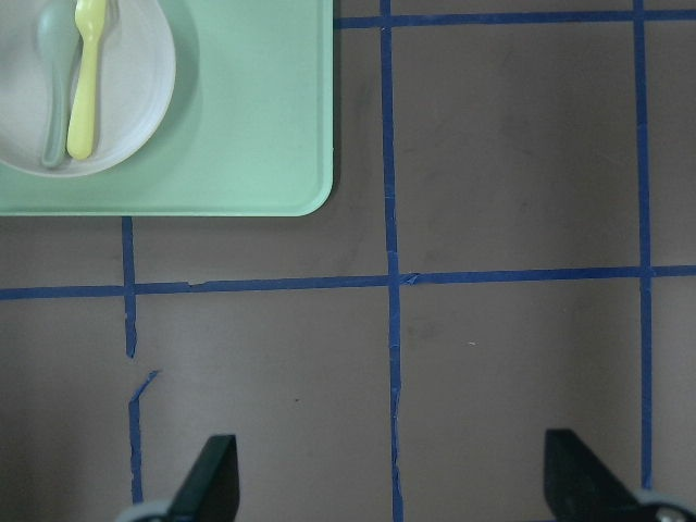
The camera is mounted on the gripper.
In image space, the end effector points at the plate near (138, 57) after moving up.
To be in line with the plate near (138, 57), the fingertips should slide 21 centimeters left.
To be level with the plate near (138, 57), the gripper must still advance 32 centimeters.
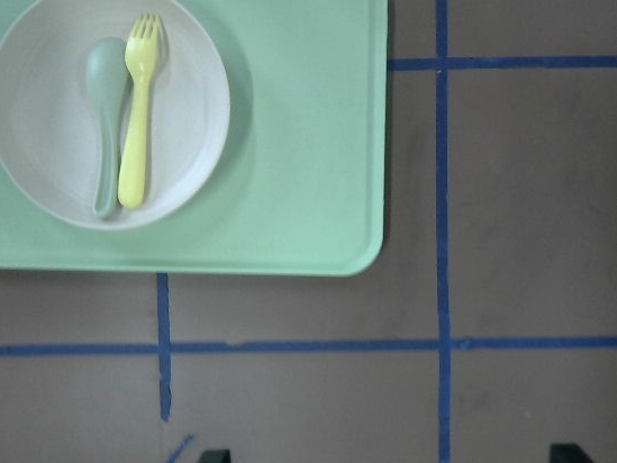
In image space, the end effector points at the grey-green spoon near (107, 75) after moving up.
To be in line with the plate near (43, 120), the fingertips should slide 28 centimeters left.
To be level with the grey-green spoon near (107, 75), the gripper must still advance 29 centimeters.
